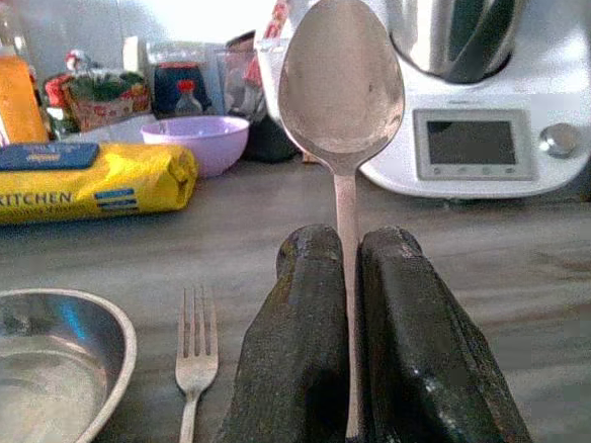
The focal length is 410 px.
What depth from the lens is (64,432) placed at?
0.190 metres

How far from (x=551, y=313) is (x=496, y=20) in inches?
10.87

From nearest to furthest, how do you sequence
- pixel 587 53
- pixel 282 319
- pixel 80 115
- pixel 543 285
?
1. pixel 282 319
2. pixel 543 285
3. pixel 587 53
4. pixel 80 115

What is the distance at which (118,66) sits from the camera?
2.327 feet

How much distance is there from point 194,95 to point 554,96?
1.542 feet

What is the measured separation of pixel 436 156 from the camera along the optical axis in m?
0.427

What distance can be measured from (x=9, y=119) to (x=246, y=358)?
0.563m

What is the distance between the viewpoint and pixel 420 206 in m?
0.438

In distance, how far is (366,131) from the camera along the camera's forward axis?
0.432 ft

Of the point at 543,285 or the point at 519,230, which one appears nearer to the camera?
the point at 543,285

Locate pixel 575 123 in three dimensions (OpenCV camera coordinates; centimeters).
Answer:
(30.1, -10.5, 43.1)

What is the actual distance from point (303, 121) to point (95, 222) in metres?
0.350

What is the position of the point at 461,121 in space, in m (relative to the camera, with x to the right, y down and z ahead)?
(0.179, -0.107, 0.435)

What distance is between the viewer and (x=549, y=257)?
340mm

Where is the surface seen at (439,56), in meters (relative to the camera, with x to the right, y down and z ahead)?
(0.157, -0.181, 0.441)

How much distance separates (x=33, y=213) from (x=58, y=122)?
234 mm

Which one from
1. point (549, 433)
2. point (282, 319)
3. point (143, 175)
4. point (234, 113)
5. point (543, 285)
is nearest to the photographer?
point (282, 319)

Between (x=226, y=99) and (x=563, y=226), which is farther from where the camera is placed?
(x=226, y=99)

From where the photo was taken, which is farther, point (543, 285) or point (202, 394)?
point (543, 285)

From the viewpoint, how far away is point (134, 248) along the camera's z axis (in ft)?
1.200

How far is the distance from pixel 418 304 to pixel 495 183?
0.402 metres

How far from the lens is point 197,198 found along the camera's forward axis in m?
0.470

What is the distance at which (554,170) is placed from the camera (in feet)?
1.373
